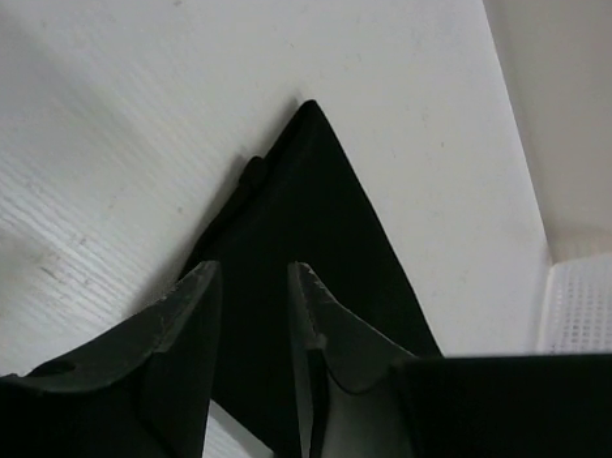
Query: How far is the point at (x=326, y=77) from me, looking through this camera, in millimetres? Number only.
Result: 300
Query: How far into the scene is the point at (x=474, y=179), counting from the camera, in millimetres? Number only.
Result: 528
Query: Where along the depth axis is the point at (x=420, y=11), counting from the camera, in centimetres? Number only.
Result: 40.6
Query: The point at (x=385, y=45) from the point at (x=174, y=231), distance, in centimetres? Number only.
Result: 22.7
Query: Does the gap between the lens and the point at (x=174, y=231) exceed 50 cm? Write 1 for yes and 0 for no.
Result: 0
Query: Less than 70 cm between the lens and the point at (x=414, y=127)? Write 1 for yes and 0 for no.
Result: 1
